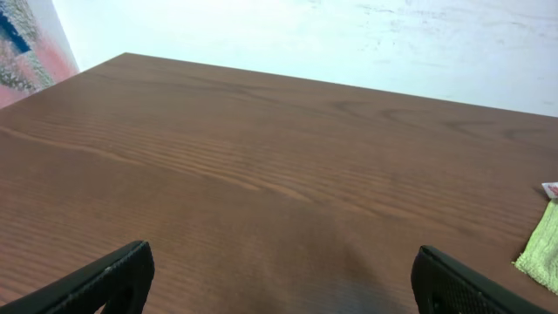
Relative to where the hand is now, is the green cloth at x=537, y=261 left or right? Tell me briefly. right
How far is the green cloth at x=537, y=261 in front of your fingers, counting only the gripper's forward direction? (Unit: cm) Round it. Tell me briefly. The green cloth at x=537, y=261: 13cm.
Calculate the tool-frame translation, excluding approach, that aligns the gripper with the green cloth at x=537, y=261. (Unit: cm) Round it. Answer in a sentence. Shift 25cm right and 14cm down.
